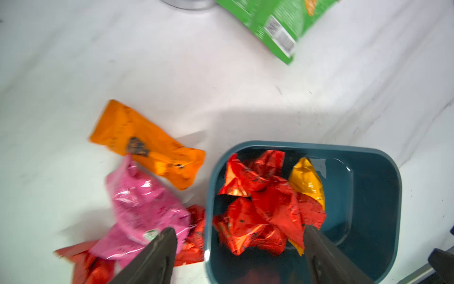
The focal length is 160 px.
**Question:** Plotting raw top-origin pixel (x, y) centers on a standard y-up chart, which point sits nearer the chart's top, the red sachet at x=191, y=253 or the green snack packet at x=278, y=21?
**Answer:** the red sachet

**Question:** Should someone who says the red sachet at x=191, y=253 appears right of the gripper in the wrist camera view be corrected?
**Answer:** yes

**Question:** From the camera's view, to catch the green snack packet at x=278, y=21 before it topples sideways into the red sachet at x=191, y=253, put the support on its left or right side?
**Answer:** left

